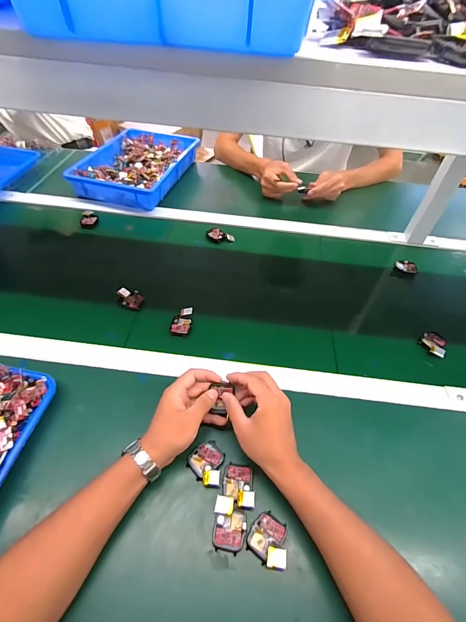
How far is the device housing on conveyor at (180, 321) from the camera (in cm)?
60.0
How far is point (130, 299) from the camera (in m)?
0.62
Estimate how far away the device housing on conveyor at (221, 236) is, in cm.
78.4
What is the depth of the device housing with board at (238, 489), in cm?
42.4
